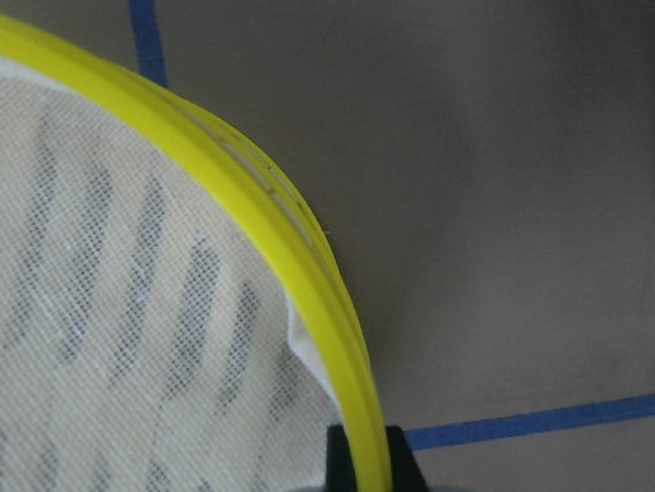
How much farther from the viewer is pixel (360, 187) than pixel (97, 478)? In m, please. 0.074
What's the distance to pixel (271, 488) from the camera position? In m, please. 0.160
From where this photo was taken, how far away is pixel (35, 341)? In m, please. 0.162
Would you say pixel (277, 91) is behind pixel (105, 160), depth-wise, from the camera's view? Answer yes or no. Yes
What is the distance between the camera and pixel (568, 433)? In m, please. 0.258
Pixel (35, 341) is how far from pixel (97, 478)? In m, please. 0.042
